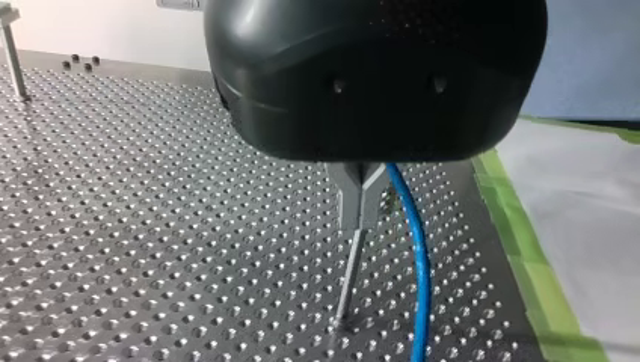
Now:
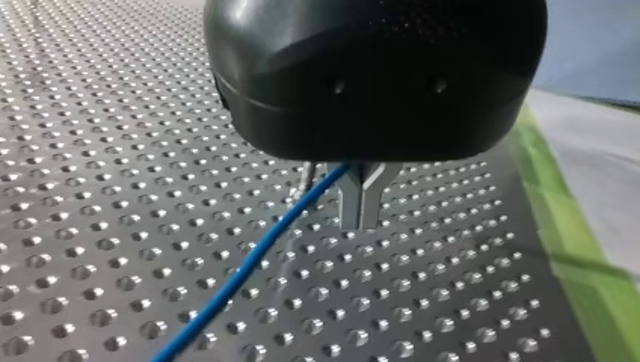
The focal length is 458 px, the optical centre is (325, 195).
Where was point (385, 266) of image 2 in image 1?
out of view
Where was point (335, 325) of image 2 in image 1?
out of view
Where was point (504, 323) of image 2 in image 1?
out of view
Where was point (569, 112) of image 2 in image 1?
[532, 146]
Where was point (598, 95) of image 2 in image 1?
[554, 114]
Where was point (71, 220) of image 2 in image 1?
out of view
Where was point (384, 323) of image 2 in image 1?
out of view
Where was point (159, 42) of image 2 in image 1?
[165, 146]
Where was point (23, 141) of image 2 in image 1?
[103, 315]
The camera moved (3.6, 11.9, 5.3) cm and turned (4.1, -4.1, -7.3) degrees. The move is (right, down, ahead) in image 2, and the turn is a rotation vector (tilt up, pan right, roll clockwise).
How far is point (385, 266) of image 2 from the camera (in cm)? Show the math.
Match in image 1: out of view, so can't triangulate
Estimated depth ≈ 24.1 cm
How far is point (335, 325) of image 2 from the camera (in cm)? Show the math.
Match in image 1: out of view, so can't triangulate
Estimated depth ≈ 19.9 cm
